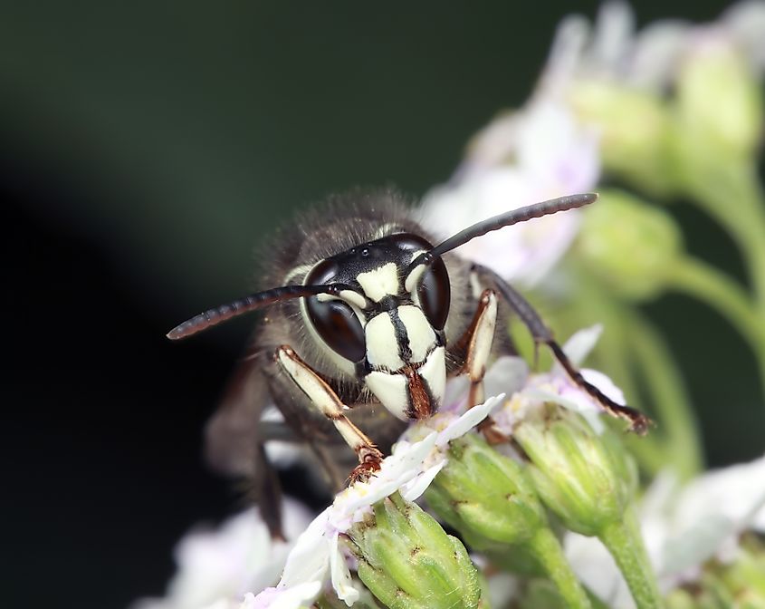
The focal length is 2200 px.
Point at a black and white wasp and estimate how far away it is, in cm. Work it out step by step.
Location: (367, 335)
Edges: (207, 430), (595, 198)
Size in pixels = sqrt((595 - 207)^2 + (430 - 198)^2) = 452 px
Actual size ≈ 1.3 cm
Distance = focal length * actual size / size in pixels = 2200 * 1.3 / 452 = 6.3 cm
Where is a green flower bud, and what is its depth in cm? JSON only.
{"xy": [577, 468], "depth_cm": 6.5}
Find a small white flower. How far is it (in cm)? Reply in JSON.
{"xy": [516, 183], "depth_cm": 8.7}
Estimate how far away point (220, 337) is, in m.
0.108
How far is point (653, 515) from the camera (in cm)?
7.6
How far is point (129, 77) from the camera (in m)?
0.105
